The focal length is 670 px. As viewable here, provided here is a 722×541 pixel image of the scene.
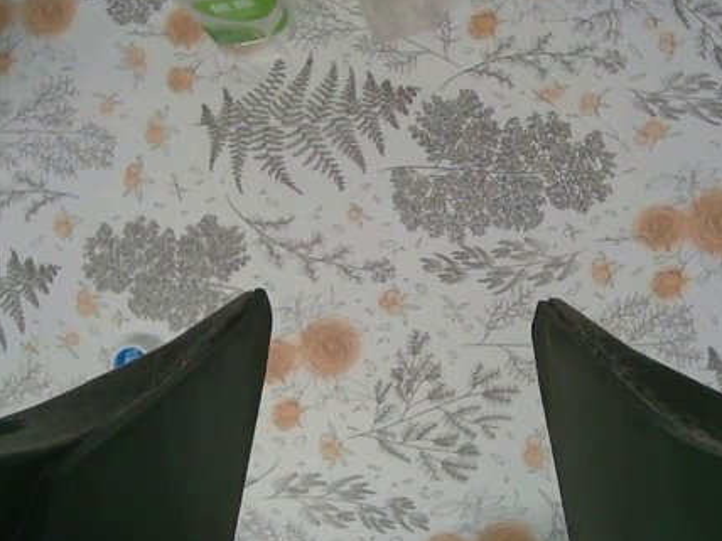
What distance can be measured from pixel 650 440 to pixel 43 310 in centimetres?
49.2

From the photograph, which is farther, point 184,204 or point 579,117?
point 184,204

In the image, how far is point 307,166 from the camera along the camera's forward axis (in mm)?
470

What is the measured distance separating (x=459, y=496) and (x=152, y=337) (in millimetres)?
240

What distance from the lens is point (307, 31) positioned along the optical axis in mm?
470

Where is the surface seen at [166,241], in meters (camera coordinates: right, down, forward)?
(-0.138, -0.021, 0.482)

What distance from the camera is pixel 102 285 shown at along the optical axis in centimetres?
48.8

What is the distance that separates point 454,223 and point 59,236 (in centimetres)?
28.4

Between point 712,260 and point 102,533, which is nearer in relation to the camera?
point 102,533

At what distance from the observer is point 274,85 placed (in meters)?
0.473

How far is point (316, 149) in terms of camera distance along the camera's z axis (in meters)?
0.469

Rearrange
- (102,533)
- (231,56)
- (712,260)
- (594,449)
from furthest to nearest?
(231,56), (712,260), (594,449), (102,533)

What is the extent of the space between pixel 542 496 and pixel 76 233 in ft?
1.230

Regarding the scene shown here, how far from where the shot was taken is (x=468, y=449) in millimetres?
456

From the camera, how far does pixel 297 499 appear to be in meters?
0.471

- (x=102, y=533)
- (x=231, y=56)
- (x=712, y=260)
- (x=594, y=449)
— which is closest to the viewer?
(x=102, y=533)

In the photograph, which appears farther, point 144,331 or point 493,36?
point 144,331

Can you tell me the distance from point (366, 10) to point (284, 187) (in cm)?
13.5

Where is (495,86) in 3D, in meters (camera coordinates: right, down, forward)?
(0.094, -0.129, 0.453)

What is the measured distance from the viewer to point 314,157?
1.539 ft

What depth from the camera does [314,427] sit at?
46.9 cm

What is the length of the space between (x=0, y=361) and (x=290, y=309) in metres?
0.215

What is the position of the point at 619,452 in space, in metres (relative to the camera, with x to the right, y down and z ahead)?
(0.035, 0.024, 0.089)
